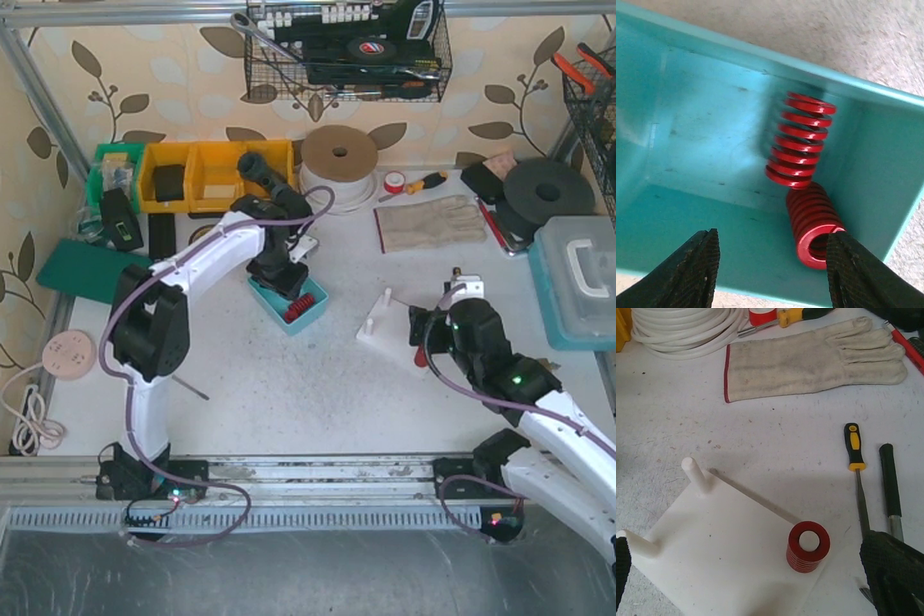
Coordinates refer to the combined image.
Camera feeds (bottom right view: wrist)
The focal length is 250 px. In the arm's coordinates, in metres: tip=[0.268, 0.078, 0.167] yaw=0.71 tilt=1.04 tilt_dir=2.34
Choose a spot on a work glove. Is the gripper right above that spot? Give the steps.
Work glove: pixel (817, 356)
Where the gripper would land: (759, 589)
Error right in the picture ≈ 0.095 m
Error up in the picture ≈ 0.295 m
Picture right, in the arm's axes = (cos(yaw), sin(yaw)) = (cos(0.71), sin(0.71)) = (0.758, 0.652)
Picture up, in the arm's axes = (-sin(yaw), cos(yaw)) = (-0.652, 0.758)
Move = error right × picture right + error up × picture up = 0.095 × (0.758, 0.652) + 0.295 × (-0.652, 0.758) = (-0.120, 0.286) m
New position = tip + move = (0.268, 0.078) + (-0.120, 0.286) = (0.148, 0.364) m
Distance to move = √((-0.120)² + 0.286²) = 0.310 m
Lined up (within 0.02 m)? 0.310 ≥ 0.02, so no
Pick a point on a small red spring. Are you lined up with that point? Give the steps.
Small red spring: pixel (807, 547)
Where the gripper would land: (759, 589)
Error right in the picture ≈ 0.038 m
Error up in the picture ≈ 0.021 m
Picture right, in the arm's axes = (cos(yaw), sin(yaw)) = (cos(0.71), sin(0.71)) = (0.758, 0.652)
Picture up, in the arm's axes = (-sin(yaw), cos(yaw)) = (-0.652, 0.758)
Move = error right × picture right + error up × picture up = 0.038 × (0.758, 0.652) + 0.021 × (-0.652, 0.758) = (0.015, 0.041) m
New position = tip + move = (0.268, 0.078) + (0.015, 0.041) = (0.283, 0.119) m
Distance to move = √(0.015² + 0.041²) = 0.044 m
Lined up (within 0.02 m)? 0.044 ≥ 0.02, so no
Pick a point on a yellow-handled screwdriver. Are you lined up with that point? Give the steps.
Yellow-handled screwdriver: pixel (855, 463)
Where the gripper would land: (759, 589)
Error right in the picture ≈ 0.109 m
Error up in the picture ≈ 0.121 m
Picture right, in the arm's axes = (cos(yaw), sin(yaw)) = (cos(0.71), sin(0.71)) = (0.758, 0.652)
Picture up, in the arm's axes = (-sin(yaw), cos(yaw)) = (-0.652, 0.758)
Move = error right × picture right + error up × picture up = 0.109 × (0.758, 0.652) + 0.121 × (-0.652, 0.758) = (0.004, 0.163) m
New position = tip + move = (0.268, 0.078) + (0.004, 0.163) = (0.272, 0.241) m
Distance to move = √(0.004² + 0.163²) = 0.163 m
Lined up (within 0.02 m)? 0.163 ≥ 0.02, so no
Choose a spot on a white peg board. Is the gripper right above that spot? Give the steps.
White peg board: pixel (727, 552)
Where the gripper would land: (759, 589)
Error right in the picture ≈ -0.029 m
Error up in the picture ≈ 0.032 m
Picture right, in the arm's axes = (cos(yaw), sin(yaw)) = (cos(0.71), sin(0.71)) = (0.758, 0.652)
Picture up, in the arm's axes = (-sin(yaw), cos(yaw)) = (-0.652, 0.758)
Move = error right × picture right + error up × picture up = -0.029 × (0.758, 0.652) + 0.032 × (-0.652, 0.758) = (-0.043, 0.005) m
New position = tip + move = (0.268, 0.078) + (-0.043, 0.005) = (0.225, 0.083) m
Distance to move = √((-0.043)² + 0.005²) = 0.043 m
Lined up (within 0.02 m)? 0.043 ≥ 0.02, so no
